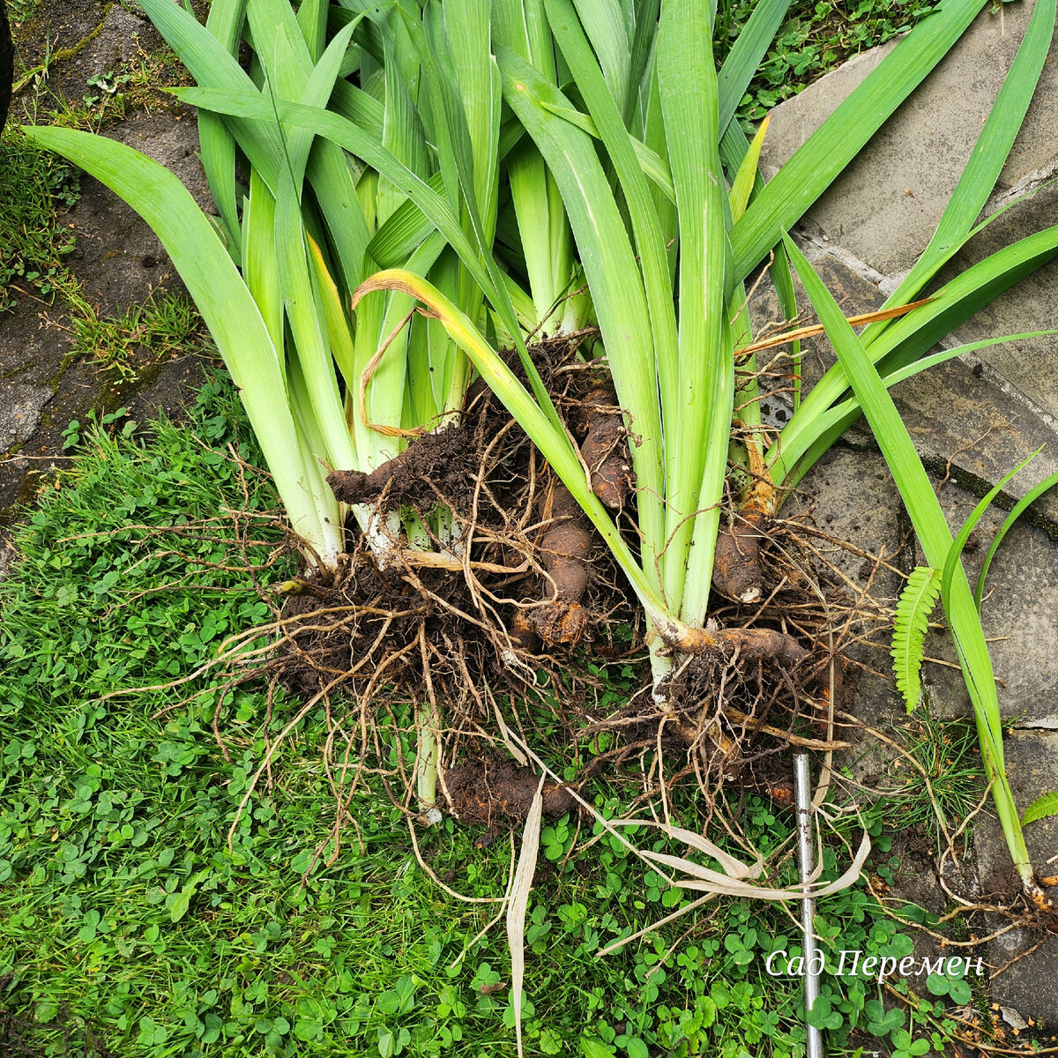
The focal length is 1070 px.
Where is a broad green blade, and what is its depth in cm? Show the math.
Pixel: (929, 540)
Opposite edges: (792, 243), (1030, 873)
Size in pixels = √((1030 − 792)² + (873 − 243)²) = 673 px
Actual size ≈ 43.6 cm
Depth = focal length × actual size ÷ size in pixels = 1070 × 43.6 ÷ 673 = 69.3 cm
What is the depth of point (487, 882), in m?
0.764
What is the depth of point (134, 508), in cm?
85.6
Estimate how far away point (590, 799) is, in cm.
77.9
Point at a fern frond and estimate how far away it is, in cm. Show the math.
Pixel: (913, 630)
Opposite edges: (908, 711), (922, 566)
Size in pixels = √((922 − 908)² + (711 − 566)²) = 146 px
Actual size ≈ 9.2 cm
Depth = focal length × actual size ÷ size in pixels = 1070 × 9.2 ÷ 146 = 67.4 cm
